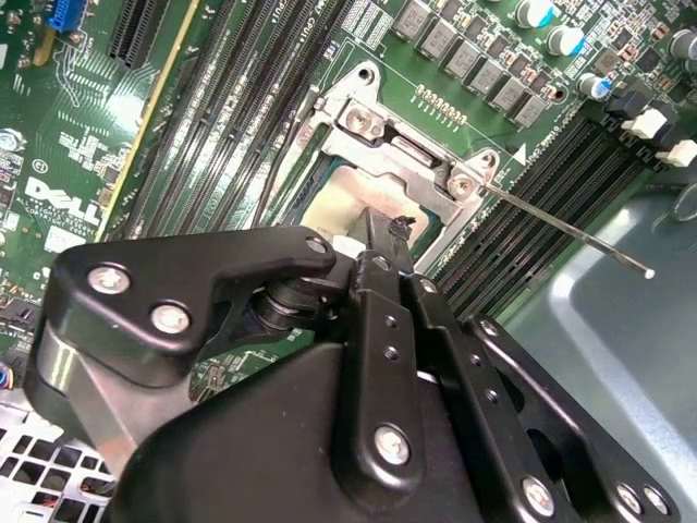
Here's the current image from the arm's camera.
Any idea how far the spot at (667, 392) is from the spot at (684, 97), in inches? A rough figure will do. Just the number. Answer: 4
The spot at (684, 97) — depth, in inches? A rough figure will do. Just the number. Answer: 6
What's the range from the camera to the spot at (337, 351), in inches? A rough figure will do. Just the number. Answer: 3
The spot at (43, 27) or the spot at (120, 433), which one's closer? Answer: spot at (120, 433)
